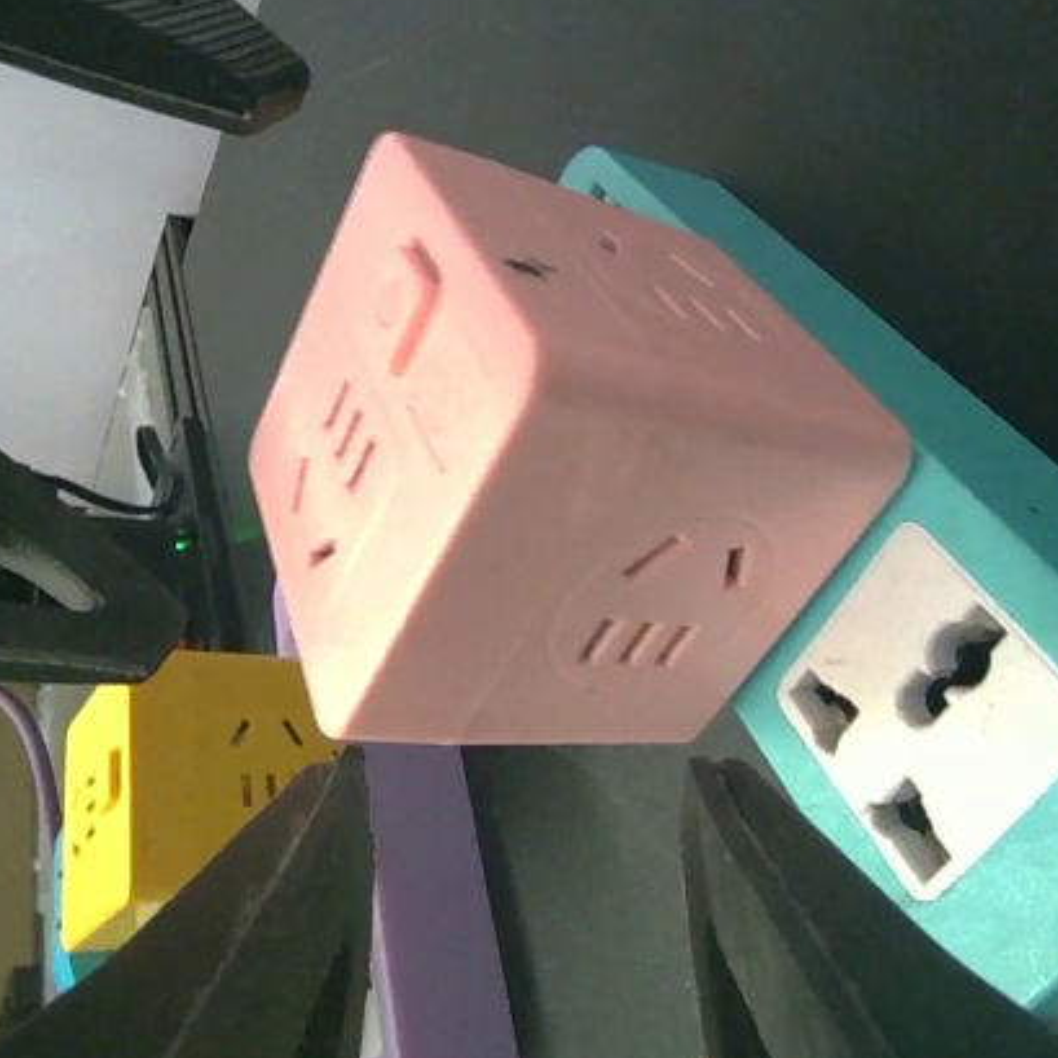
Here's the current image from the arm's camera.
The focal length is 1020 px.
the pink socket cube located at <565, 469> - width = 81 millimetres
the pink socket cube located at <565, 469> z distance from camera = 104 millimetres
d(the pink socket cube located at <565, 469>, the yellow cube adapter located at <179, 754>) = 168 millimetres
